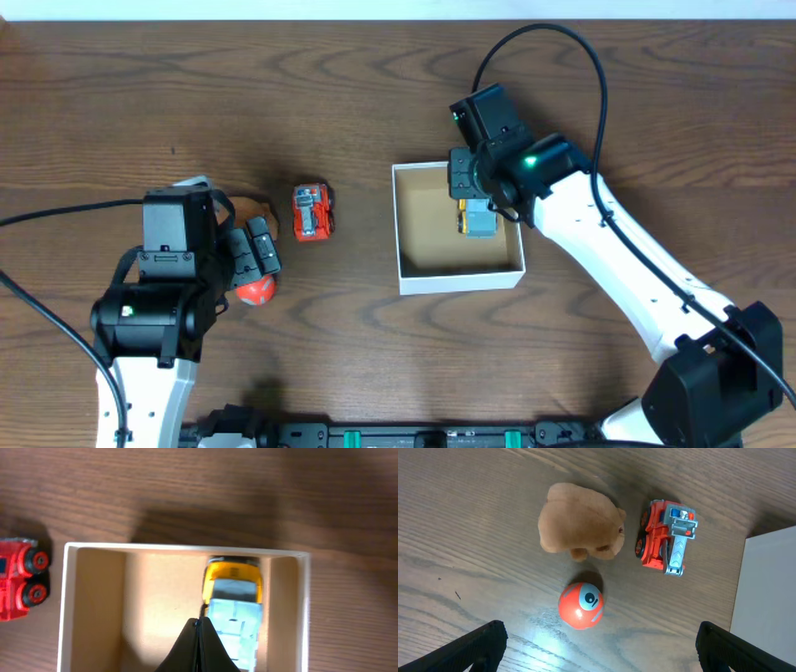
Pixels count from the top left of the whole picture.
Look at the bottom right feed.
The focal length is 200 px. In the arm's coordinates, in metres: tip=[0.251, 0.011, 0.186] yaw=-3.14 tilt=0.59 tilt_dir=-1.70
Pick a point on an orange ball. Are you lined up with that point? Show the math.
Orange ball: pixel (581, 605)
Spot straight below the gripper: (585, 604)
Gap right in the picture ≈ -0.005 m
Gap up in the picture ≈ -0.002 m
Picture right, in the arm's axes = (cos(yaw), sin(yaw)) = (cos(-3.14), sin(-3.14)) = (-1.000, -0.002)
Picture up, in the arm's axes = (-sin(yaw), cos(yaw)) = (0.002, -1.000)
Move = gap right × picture right + gap up × picture up = -0.005 × (-1.000, -0.002) + (-0.002) × (0.002, -1.000) = (0.005, 0.002) m
Goal = tip + move = (0.251, 0.011) + (0.005, 0.002) = (0.256, 0.013) m
Length of the move = √(0.005² + 0.002²) = 0.005 m
Lined up (within 0.02 m)? 0.005 < 0.02, so yes
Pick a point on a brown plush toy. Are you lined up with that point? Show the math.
Brown plush toy: pixel (578, 526)
Spot straight below the gripper: (585, 604)
Gap right in the picture ≈ -0.010 m
Gap up in the picture ≈ 0.083 m
Picture right, in the arm's axes = (cos(yaw), sin(yaw)) = (cos(-3.14), sin(-3.14)) = (-1.000, -0.002)
Picture up, in the arm's axes = (-sin(yaw), cos(yaw)) = (0.002, -1.000)
Move = gap right × picture right + gap up × picture up = -0.010 × (-1.000, -0.002) + 0.083 × (0.002, -1.000) = (0.010, -0.083) m
Goal = tip + move = (0.251, 0.011) + (0.010, -0.083) = (0.261, -0.072) m
Length of the move = √(0.010² + (-0.083)²) = 0.084 m
Lined up (within 0.02 m)? 0.084 ≥ 0.02, so no
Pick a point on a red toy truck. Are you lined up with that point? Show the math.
Red toy truck: pixel (665, 535)
Spot straight below the gripper: (585, 604)
Gap right in the picture ≈ 0.093 m
Gap up in the picture ≈ 0.082 m
Picture right, in the arm's axes = (cos(yaw), sin(yaw)) = (cos(-3.14), sin(-3.14)) = (-1.000, -0.002)
Picture up, in the arm's axes = (-sin(yaw), cos(yaw)) = (0.002, -1.000)
Move = gap right × picture right + gap up × picture up = 0.093 × (-1.000, -0.002) + 0.082 × (0.002, -1.000) = (-0.093, -0.082) m
Goal = tip + move = (0.251, 0.011) + (-0.093, -0.082) = (0.158, -0.071) m
Length of the move = √((-0.093)² + (-0.082)²) = 0.124 m
Lined up (within 0.02 m)? 0.124 ≥ 0.02, so no
